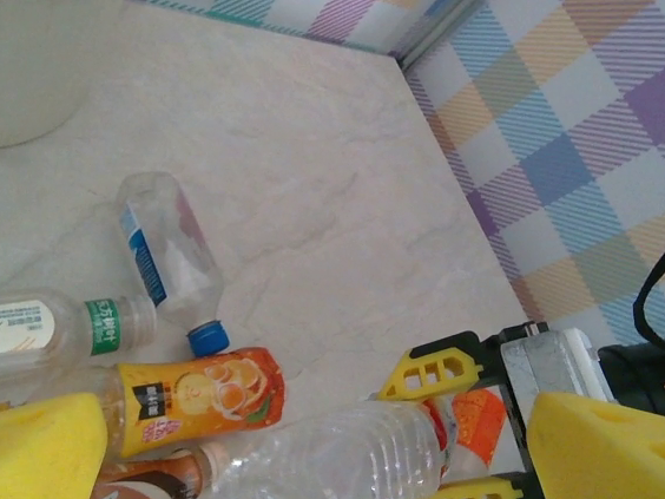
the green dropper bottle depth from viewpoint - not in the image
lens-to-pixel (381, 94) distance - 30.5 inches
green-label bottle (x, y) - (48, 329)
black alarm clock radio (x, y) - not in view
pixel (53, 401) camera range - 3.3 inches
